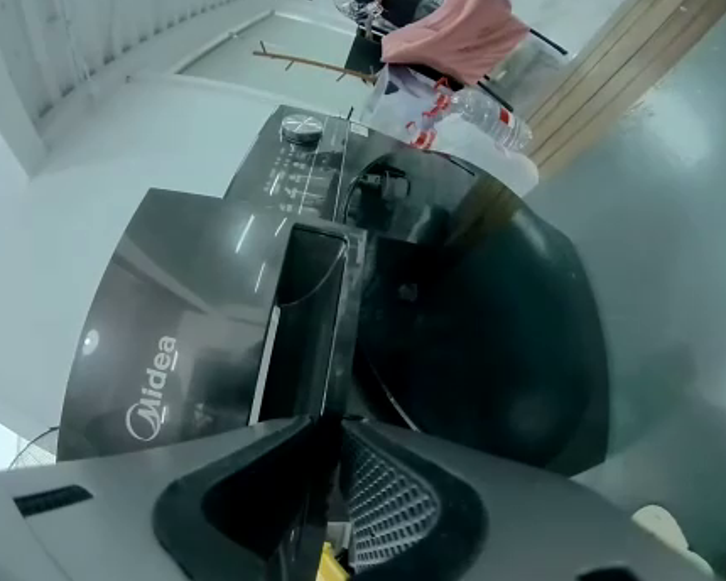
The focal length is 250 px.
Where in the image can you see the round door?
(497,343)

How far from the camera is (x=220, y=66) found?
1.722 metres

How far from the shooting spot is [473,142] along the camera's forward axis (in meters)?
0.814

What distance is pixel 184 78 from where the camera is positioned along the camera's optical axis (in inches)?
51.86

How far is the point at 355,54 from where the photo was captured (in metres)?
1.729

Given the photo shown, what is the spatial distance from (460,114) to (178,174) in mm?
1383

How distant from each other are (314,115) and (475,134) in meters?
0.702

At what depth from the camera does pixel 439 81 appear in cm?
103.8

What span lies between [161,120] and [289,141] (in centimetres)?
162.2

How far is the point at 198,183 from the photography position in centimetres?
108.0

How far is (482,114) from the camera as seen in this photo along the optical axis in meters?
0.956

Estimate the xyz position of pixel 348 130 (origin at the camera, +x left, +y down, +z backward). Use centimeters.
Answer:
(1.9, -27.6, -39.9)

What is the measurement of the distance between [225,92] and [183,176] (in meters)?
0.946

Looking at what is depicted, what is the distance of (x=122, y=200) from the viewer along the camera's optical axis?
872 millimetres

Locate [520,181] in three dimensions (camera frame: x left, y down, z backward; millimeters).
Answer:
(-610, -410, -871)
